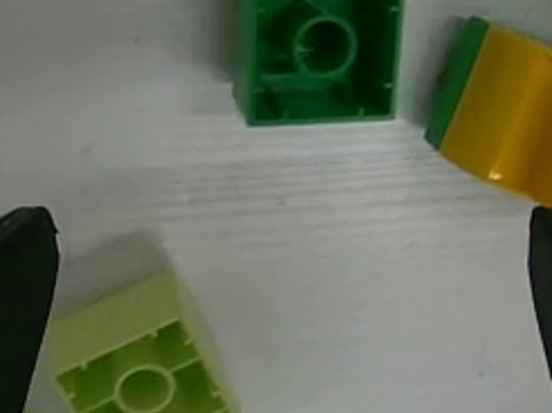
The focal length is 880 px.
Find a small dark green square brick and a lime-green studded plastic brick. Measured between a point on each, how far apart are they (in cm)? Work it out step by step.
Small dark green square brick: at (322, 16), depth ~ 17.3 cm
Lime-green studded plastic brick: at (131, 364), depth ~ 19.2 cm
Offset across the image ~ 8.4 cm
Depth offset = 19.2 - 17.3 = 1.9 cm
Distance = sqrt(offset across the image**2 + depth offset**2) = sqrt(8.4**2 + 1.9**2) = 8.6 cm
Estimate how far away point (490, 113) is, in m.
0.19
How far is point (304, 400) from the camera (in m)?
0.23
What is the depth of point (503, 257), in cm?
23.4
